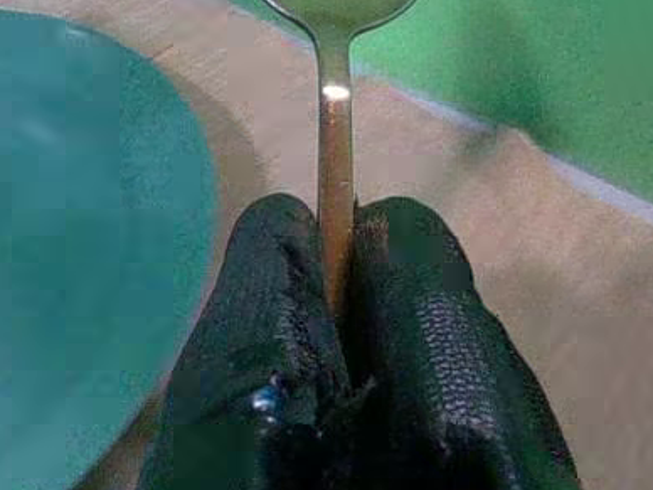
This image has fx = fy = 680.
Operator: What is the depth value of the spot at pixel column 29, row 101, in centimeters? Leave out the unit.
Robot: 24.2
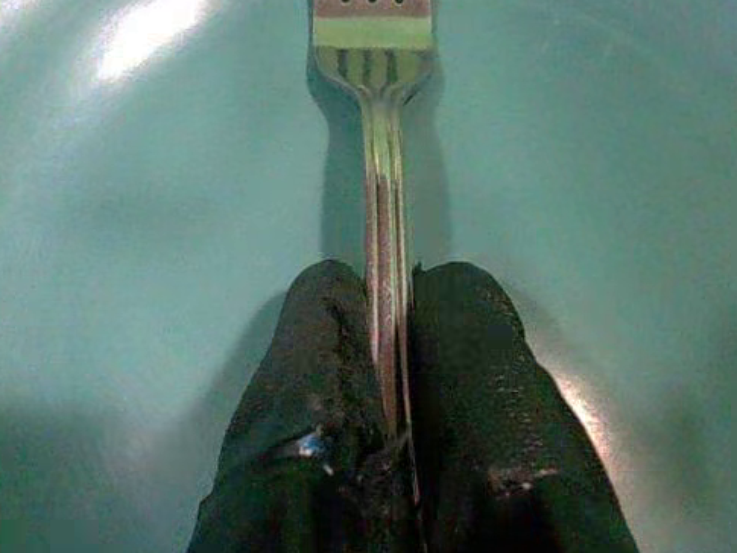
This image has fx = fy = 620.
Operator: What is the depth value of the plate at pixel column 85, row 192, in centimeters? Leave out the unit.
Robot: 10.6
